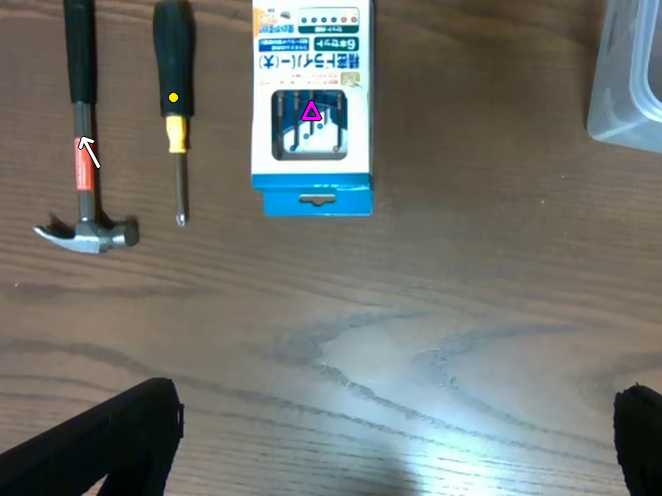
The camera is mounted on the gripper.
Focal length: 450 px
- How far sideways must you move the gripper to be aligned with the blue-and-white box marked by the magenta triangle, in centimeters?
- Left 6 cm.
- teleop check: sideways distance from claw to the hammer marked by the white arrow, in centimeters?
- Left 22 cm.
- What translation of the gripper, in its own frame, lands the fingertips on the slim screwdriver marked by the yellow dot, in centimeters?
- Left 15 cm; up 3 cm; forward 24 cm.
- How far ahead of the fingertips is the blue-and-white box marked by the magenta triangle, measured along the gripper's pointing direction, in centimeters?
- 23 cm.
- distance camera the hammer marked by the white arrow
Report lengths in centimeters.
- 31 cm.
